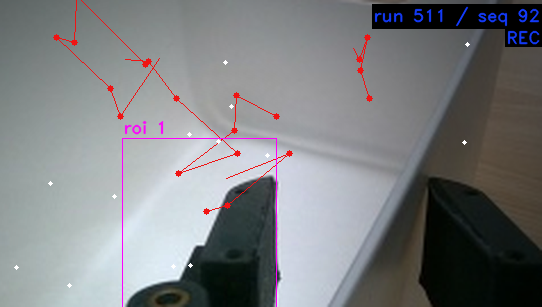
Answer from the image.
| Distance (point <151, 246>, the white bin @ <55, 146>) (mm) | 67 |
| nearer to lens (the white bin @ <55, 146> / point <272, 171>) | white bin @ <55, 146> |
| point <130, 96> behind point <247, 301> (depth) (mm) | 195 |
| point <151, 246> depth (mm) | 259 |
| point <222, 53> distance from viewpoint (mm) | 288 |
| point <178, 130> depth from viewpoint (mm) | 302 |
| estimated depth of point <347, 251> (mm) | 238 |
